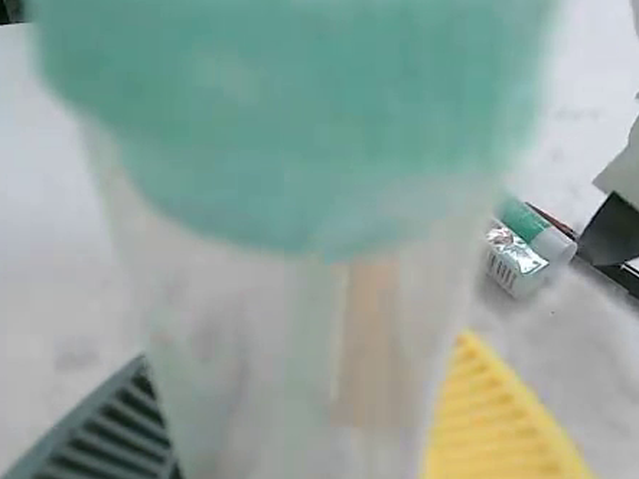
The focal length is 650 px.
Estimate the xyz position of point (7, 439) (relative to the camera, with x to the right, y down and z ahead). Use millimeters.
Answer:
(-110, 70, 230)

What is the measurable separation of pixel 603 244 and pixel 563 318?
0.033m

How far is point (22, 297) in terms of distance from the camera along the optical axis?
0.272 metres

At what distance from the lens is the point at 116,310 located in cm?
26.8

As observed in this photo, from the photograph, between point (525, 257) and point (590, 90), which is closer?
point (525, 257)

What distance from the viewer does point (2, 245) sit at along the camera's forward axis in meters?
0.292

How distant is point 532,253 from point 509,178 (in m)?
0.055

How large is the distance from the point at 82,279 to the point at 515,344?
181 millimetres

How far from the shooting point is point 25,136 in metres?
0.345

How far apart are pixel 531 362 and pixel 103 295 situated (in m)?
0.174

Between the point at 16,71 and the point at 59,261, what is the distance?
0.167m

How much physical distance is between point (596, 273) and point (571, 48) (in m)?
0.182

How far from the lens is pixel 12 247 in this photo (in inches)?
11.46

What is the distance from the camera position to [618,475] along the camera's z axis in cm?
22.7

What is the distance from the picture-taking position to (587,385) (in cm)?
25.0

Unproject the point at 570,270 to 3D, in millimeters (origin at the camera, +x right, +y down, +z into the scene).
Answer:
(107, 13, 287)

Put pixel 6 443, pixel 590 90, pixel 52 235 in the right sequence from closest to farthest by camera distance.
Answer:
pixel 6 443, pixel 52 235, pixel 590 90

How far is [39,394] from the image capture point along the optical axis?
0.242 m

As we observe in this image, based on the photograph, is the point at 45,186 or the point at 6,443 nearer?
the point at 6,443

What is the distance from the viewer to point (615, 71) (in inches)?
15.40

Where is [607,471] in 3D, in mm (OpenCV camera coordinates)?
(95, 76, 228)

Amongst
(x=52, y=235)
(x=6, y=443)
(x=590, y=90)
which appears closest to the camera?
(x=6, y=443)
